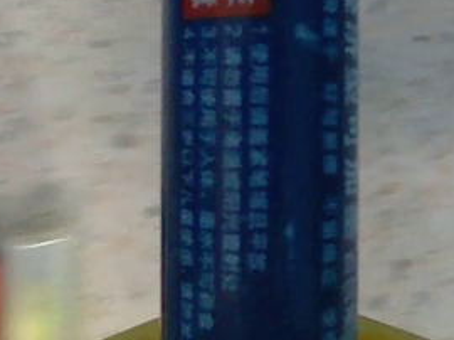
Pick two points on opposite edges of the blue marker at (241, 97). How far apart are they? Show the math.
Actual size ≈ 1.8 cm
Opposite edges: (163, 97), (357, 97)
Size in the image = 357 - 163 = 194 px
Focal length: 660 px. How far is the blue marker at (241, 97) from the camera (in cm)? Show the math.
Distance = focal length · actual size / size in the image = 660 · 1.8 / 194 = 6.1 cm
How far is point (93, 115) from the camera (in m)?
0.151
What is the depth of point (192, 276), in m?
0.058
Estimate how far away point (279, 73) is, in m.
0.056
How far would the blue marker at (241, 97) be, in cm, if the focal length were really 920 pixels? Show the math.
Distance = focal length · actual size / size in the image = 920 · 1.8 / 194 = 8.5 cm
